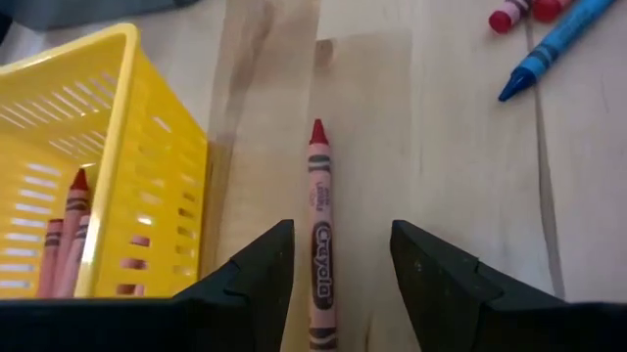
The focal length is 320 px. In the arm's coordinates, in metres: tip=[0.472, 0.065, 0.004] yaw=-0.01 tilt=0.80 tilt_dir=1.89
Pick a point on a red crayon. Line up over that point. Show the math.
Red crayon: at (320, 235)
Going straight down, the gripper lands at: (349, 237)
Gap right in the image ≈ -0.009 m
Gap up in the image ≈ 0.001 m
Image right, in the arm's axes = (cos(yaw), sin(yaw)) = (cos(-0.01), sin(-0.01)) = (1.000, -0.010)
Image up, in the arm's axes = (-sin(yaw), cos(yaw)) = (0.010, 1.000)
Move = gap right × image right + gap up × image up = -0.009 × (1.000, -0.010) + 0.001 × (0.010, 1.000) = (-0.009, 0.001) m
Goal = tip + move = (0.472, 0.065) + (-0.009, 0.001) = (0.463, 0.066) m
Length of the move = √((-0.009)² + 0.001²) = 0.009 m
Already lined up (within 0.02 m)? 0.009 < 0.02, so yes
